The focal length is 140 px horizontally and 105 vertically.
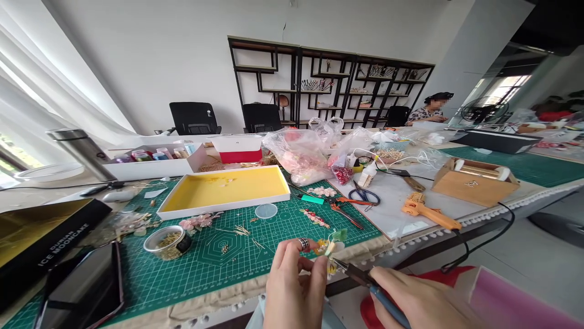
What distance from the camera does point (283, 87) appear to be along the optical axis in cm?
204.3

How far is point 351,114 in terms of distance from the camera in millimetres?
2829

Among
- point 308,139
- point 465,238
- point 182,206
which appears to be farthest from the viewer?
point 465,238

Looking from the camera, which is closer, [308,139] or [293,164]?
[293,164]

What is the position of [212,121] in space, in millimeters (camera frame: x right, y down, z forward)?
(-1072, -739, 1834)

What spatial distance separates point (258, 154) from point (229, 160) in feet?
0.440

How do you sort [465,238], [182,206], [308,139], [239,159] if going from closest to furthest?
[182,206] → [308,139] → [239,159] → [465,238]

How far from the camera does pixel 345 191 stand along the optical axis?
1.553 feet

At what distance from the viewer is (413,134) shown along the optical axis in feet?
3.088

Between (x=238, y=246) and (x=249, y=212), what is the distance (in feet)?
0.348

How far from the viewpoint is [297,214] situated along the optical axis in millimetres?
384

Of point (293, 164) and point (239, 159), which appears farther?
point (239, 159)

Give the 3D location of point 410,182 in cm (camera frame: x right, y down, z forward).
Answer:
(41.1, 8.3, 52.1)

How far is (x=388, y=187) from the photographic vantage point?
0.507 m

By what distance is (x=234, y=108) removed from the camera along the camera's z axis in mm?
1761

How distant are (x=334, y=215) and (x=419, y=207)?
228 millimetres

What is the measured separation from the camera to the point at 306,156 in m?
0.490

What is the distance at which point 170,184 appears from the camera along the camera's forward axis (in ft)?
1.677

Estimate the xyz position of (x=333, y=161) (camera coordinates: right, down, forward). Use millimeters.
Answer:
(128, -19, 499)

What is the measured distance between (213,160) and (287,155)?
0.435 metres

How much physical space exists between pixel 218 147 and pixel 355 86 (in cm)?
274.4

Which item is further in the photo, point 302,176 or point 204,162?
point 204,162

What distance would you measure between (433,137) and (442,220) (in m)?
1.031
